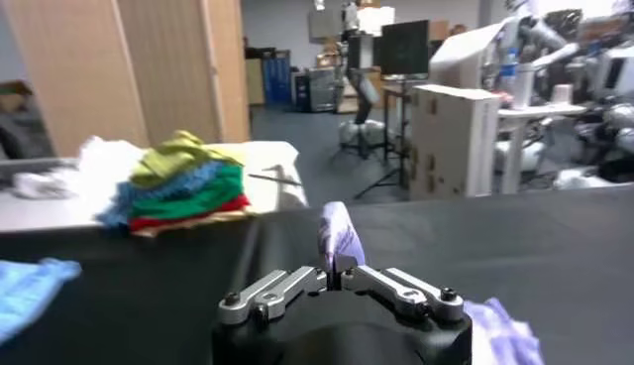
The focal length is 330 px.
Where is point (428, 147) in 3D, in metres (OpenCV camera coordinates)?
(0.603, -0.196, 1.762)

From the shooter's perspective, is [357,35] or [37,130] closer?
[37,130]

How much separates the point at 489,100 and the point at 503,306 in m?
1.120

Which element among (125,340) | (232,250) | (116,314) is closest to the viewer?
(125,340)

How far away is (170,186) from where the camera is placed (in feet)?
2.112

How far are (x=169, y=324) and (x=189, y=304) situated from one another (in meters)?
0.036

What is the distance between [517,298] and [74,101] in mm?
2213

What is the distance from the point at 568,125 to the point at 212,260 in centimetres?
499.5

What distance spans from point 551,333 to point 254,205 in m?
0.520

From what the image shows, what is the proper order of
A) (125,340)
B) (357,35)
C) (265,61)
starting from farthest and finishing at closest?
1. (265,61)
2. (357,35)
3. (125,340)

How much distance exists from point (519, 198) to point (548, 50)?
8.563 ft

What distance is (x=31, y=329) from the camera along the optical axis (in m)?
0.398

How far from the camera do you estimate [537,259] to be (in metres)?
0.461

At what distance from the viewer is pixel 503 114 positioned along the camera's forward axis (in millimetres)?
1375

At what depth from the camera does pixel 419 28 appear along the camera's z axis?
202.3 centimetres

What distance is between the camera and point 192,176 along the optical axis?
65.2 cm

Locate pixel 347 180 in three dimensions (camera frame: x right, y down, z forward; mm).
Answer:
(271, -32, 2957)

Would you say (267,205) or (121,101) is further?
(121,101)

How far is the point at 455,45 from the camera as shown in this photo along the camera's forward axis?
2.670m

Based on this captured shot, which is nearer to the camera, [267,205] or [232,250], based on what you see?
[232,250]

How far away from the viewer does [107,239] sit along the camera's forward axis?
590mm

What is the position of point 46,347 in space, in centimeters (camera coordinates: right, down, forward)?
(-31.1, 18.8, 37.0)

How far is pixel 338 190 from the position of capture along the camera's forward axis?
2730 mm
